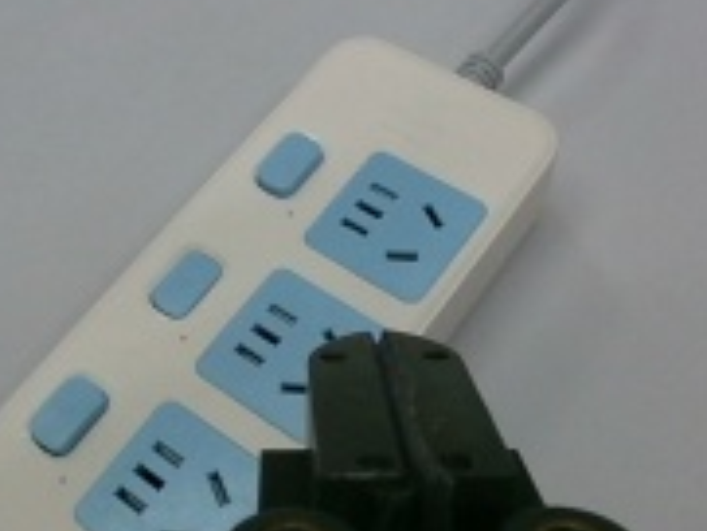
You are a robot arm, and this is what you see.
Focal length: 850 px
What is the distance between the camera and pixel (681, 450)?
Looks like 21.2 cm.

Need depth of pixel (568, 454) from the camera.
Maybe 21.2 cm.

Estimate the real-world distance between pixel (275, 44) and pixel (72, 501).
16.9 cm

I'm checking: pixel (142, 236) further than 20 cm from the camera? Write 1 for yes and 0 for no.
1

